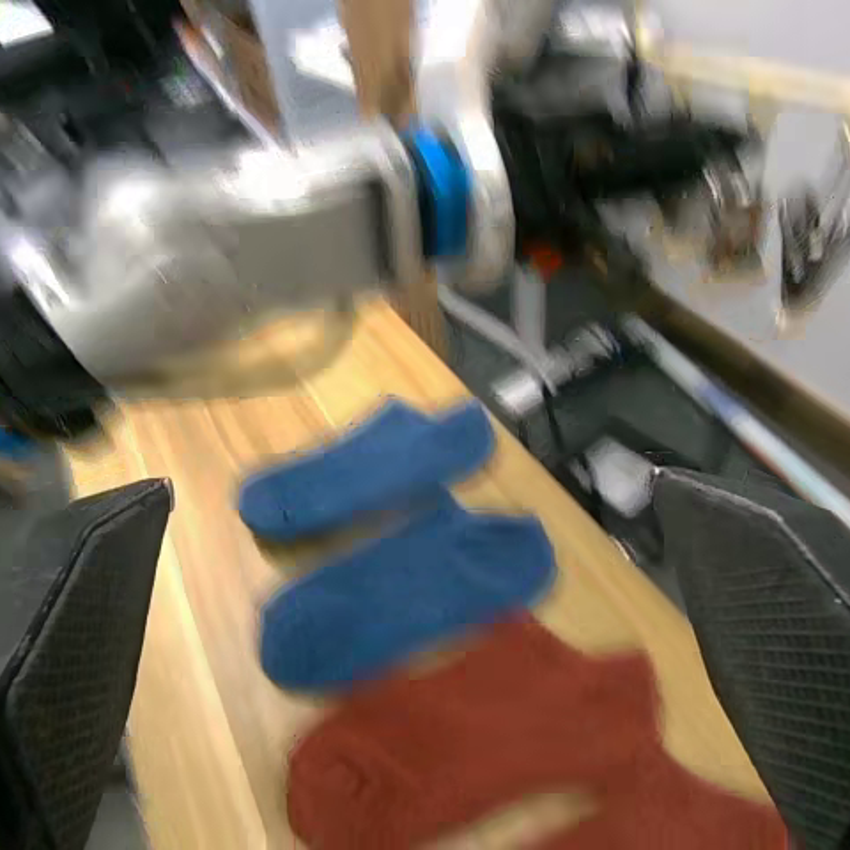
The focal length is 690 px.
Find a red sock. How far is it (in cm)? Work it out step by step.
Location: (417, 757)
Edge pixels: (289, 792), (649, 668)
Size in the image = sqrt((649 - 289)^2 + (792 - 668)^2) = 381 px
True size ≈ 18.6 cm
Depth = focal length * true size / size in the image = 690 * 18.6 / 381 = 33.7 cm
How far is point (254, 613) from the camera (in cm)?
41.0
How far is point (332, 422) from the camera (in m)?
0.516
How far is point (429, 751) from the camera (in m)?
0.327
